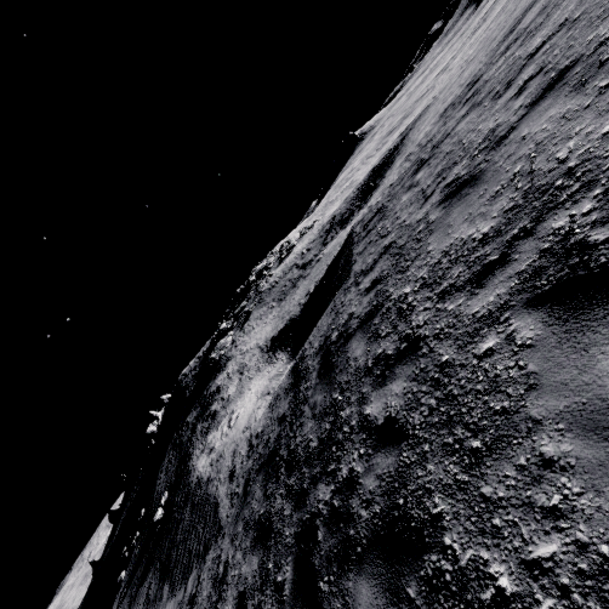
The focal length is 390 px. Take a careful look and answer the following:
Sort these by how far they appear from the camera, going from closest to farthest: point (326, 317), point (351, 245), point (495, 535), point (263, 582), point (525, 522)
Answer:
1. point (525, 522)
2. point (495, 535)
3. point (263, 582)
4. point (326, 317)
5. point (351, 245)

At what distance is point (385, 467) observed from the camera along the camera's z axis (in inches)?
153

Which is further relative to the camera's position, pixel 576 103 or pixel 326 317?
pixel 326 317

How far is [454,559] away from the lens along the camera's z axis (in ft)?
8.28

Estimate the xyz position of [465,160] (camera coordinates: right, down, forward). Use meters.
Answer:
(2.82, -2.51, 6.85)

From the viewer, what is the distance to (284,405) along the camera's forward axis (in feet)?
33.1

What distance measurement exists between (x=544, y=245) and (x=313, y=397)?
5303mm

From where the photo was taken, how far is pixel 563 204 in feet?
11.3

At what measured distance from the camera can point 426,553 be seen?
278 centimetres

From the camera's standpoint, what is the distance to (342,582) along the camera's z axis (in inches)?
142

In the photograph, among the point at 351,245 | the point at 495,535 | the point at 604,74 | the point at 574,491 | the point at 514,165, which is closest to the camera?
the point at 574,491

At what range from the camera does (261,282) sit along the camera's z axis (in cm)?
3829

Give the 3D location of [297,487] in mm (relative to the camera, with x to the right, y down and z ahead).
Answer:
(-104, 2873, 6052)

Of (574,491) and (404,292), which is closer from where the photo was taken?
(574,491)

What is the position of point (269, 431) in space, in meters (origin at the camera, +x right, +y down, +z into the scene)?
(-0.92, 3.38, 10.27)

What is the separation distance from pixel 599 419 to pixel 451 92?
1514cm

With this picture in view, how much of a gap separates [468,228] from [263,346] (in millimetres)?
20379

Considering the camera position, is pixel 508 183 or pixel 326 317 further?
pixel 326 317

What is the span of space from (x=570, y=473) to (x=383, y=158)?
25.5m

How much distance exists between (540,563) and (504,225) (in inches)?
129

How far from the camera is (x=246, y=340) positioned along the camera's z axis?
30.0 metres

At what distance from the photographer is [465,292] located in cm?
419

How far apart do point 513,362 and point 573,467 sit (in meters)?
0.94
